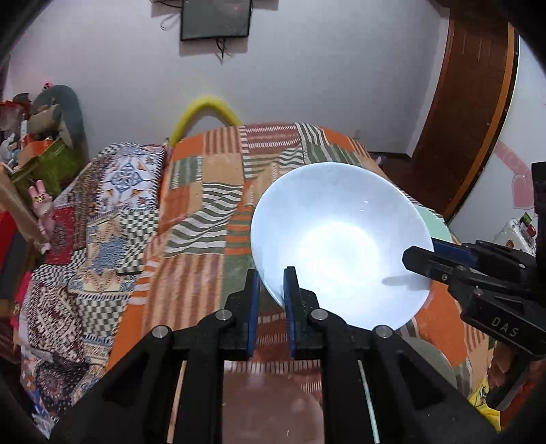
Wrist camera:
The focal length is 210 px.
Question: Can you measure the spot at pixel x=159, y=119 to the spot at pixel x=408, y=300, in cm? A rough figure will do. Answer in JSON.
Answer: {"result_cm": 148}

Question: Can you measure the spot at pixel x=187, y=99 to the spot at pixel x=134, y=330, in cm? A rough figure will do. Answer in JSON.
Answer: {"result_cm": 130}

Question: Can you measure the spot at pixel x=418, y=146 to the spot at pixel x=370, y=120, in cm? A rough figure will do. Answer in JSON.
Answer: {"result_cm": 78}

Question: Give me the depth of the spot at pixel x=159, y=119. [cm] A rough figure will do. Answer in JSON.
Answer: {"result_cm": 110}

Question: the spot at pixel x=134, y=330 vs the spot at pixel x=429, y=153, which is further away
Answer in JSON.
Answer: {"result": "spot at pixel x=429, y=153"}

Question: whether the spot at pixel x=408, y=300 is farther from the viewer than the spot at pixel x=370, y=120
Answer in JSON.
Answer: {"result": false}

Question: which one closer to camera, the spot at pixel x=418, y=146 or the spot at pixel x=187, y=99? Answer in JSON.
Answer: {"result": "spot at pixel x=187, y=99"}

